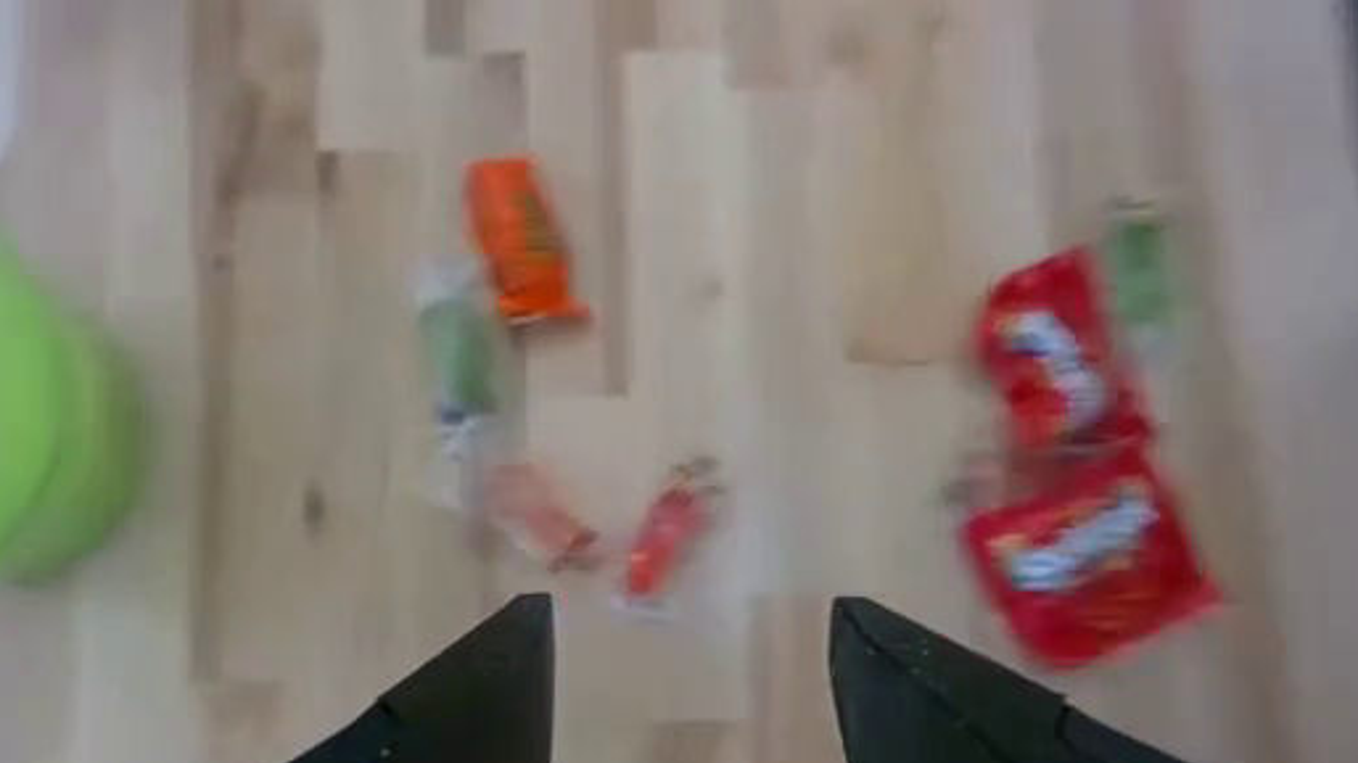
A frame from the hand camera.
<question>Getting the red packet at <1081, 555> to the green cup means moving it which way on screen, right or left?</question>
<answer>left</answer>
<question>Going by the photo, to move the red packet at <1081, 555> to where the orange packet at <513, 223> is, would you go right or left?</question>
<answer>left</answer>
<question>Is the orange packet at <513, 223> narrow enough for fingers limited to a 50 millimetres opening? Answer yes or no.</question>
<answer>yes</answer>
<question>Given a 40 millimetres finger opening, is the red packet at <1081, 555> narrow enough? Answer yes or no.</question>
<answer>no</answer>
